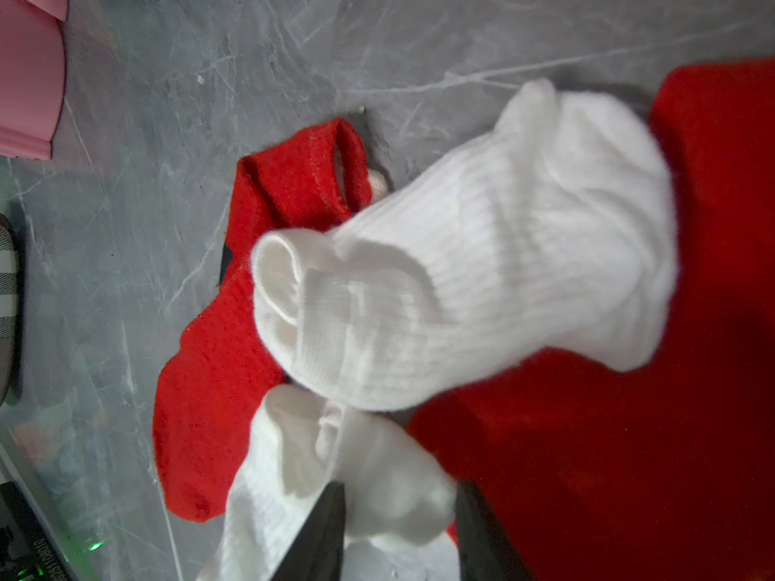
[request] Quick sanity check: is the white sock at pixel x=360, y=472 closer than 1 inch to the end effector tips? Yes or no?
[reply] Yes.
